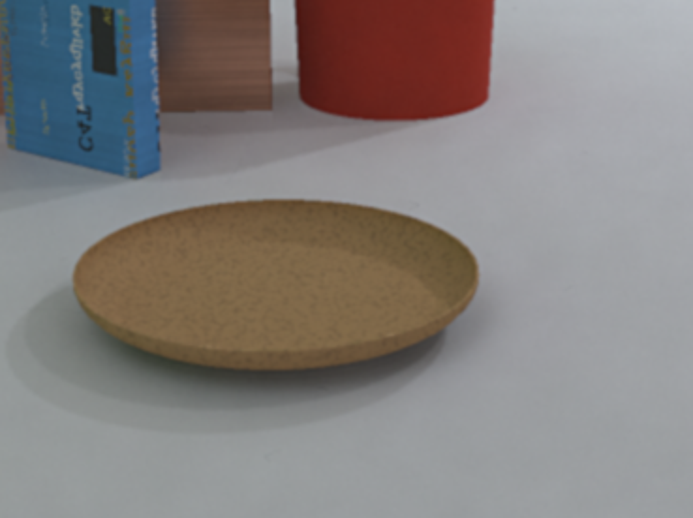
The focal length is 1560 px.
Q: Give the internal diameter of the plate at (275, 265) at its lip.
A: About 12.9 cm.
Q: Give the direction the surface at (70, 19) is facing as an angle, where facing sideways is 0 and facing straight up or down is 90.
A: About 0°.
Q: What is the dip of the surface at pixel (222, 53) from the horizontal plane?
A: About 90°.
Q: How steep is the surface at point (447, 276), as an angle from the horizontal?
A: About 28°.
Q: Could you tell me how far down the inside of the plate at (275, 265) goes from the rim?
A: About 1.1 cm.
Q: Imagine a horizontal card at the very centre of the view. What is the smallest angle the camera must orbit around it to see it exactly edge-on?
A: About 21°.
